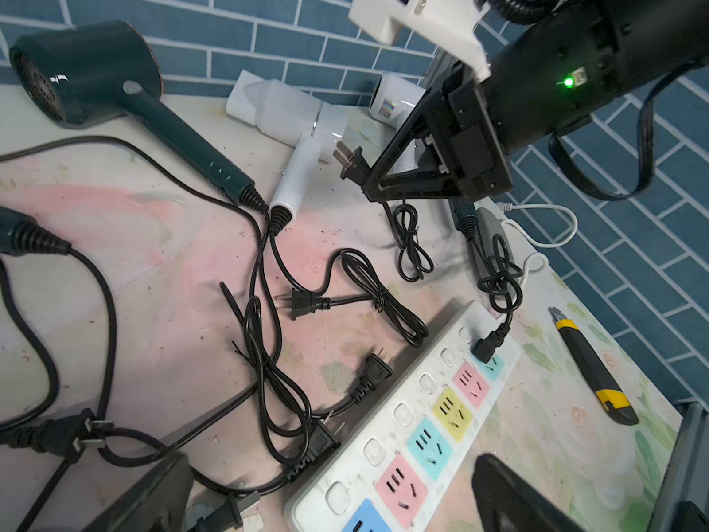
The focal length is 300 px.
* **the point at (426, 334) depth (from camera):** 32.2 cm
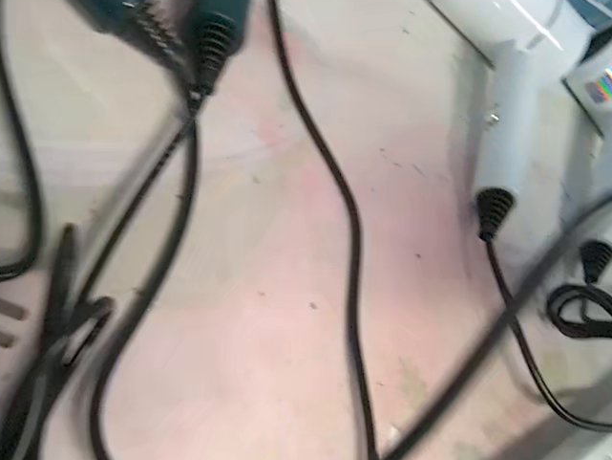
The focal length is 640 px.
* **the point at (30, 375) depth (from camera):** 20.9 cm
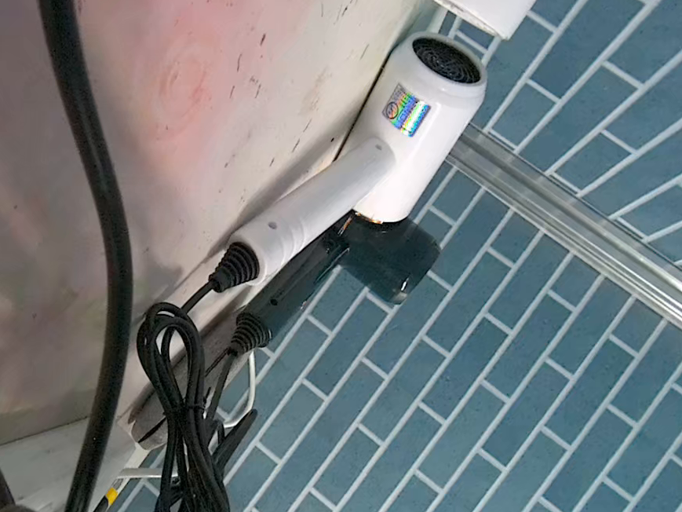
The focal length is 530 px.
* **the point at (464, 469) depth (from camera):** 63.7 cm
